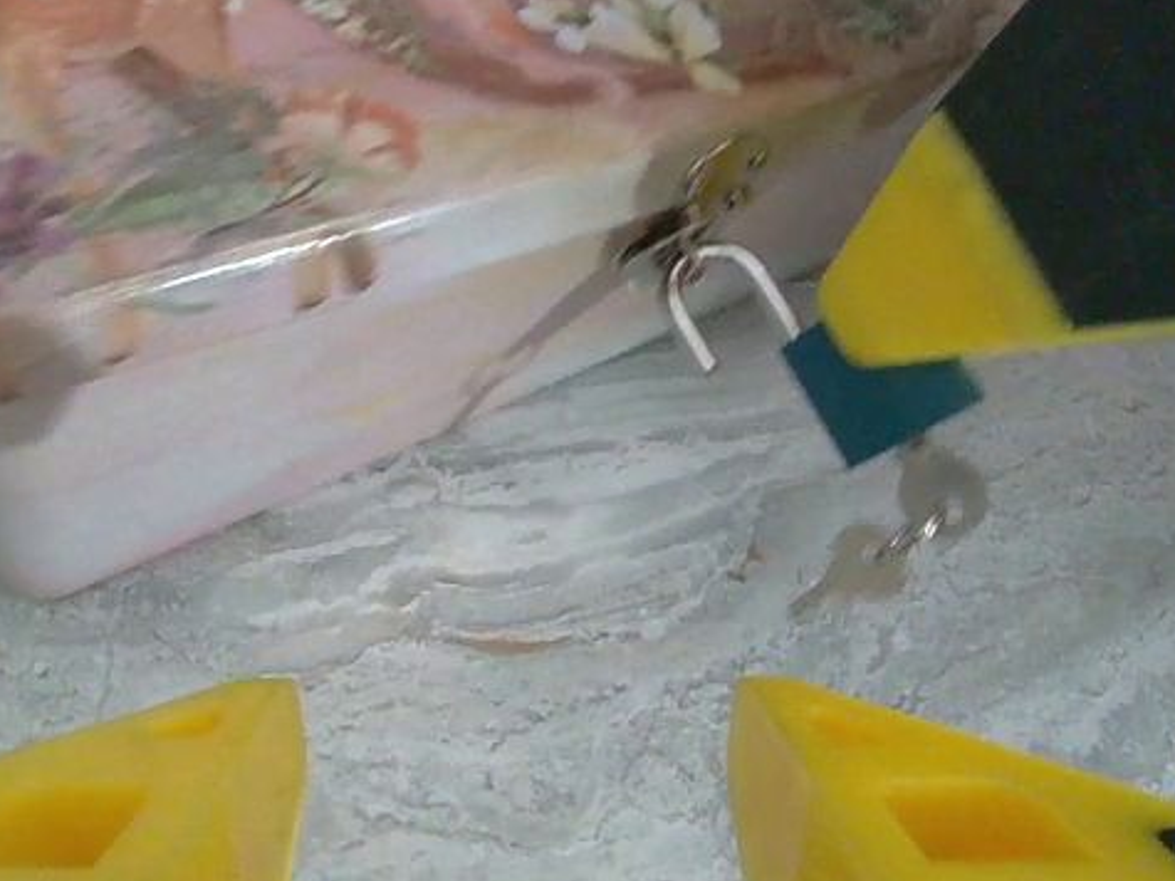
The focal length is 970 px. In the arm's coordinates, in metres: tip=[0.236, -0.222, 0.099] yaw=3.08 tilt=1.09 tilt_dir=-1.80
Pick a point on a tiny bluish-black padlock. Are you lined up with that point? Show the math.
Tiny bluish-black padlock: pixel (876, 394)
Spot straight below the gripper: (355, 866)
Gap right in the picture ≈ 0.067 m
Gap up in the picture ≈ 0.063 m
Picture right, in the arm's axes = (cos(yaw), sin(yaw)) = (cos(3.08), sin(3.08)) = (-0.998, 0.062)
Picture up, in the arm's axes = (-sin(yaw), cos(yaw)) = (-0.062, -0.998)
Move = gap right · picture right + gap up · picture up = 0.067 · (-0.998, 0.062) + 0.063 · (-0.062, -0.998) = (-0.071, -0.059) m
New position = tip + move = (0.236, -0.222) + (-0.071, -0.059) = (0.165, -0.281) m
Distance to move = √((-0.071)² + (-0.059)²) = 0.092 m
Lined up (within 0.02 m)? 0.092 ≥ 0.02, so no
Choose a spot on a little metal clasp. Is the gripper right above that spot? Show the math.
Little metal clasp: pixel (718, 176)
Spot straight below the gripper: (355, 866)
Gap right in the picture ≈ 0.039 m
Gap up in the picture ≈ 0.098 m
Picture right, in the arm's axes = (cos(yaw), sin(yaw)) = (cos(3.08), sin(3.08)) = (-0.998, 0.062)
Picture up, in the arm's axes = (-sin(yaw), cos(yaw)) = (-0.062, -0.998)
Move = gap right · picture right + gap up · picture up = 0.039 · (-0.998, 0.062) + 0.098 · (-0.062, -0.998) = (-0.045, -0.095) m
New position = tip + move = (0.236, -0.222) + (-0.045, -0.095) = (0.191, -0.317) m
Distance to move = √((-0.045)² + (-0.095)²) = 0.105 m
Lined up (within 0.02 m)? 0.105 ≥ 0.02, so no
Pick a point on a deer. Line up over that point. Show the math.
Deer: pixel (70, 1)
Spot straight below the gripper: (355, 866)
Gap right in the picture ≈ -0.061 m
Gap up in the picture ≈ 0.084 m
Picture right, in the arm's axes = (cos(yaw), sin(yaw)) = (cos(3.08), sin(3.08)) = (-0.998, 0.062)
Picture up, in the arm's axes = (-sin(yaw), cos(yaw)) = (-0.062, -0.998)
Move = gap right · picture right + gap up · picture up = -0.061 · (-0.998, 0.062) + 0.084 · (-0.062, -0.998) = (0.056, -0.088) m
New position = tip + move = (0.236, -0.222) + (0.056, -0.088) = (0.292, -0.310) m
Distance to move = √(0.056² + (-0.088)²) = 0.104 m
Lined up before moving (within 0.02 m)? 0.104 ≥ 0.02, so no
